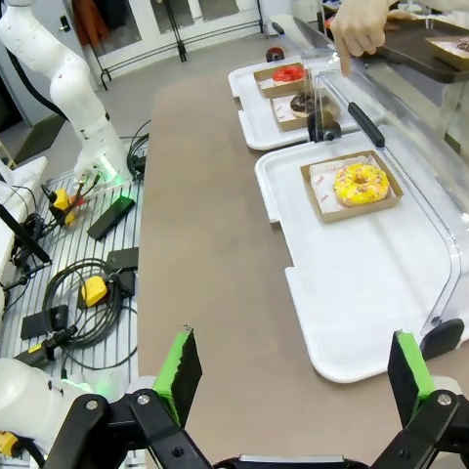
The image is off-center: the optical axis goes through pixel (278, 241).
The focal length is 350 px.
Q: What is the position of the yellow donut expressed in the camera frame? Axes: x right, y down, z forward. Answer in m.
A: (0.139, -0.101, 0.581)
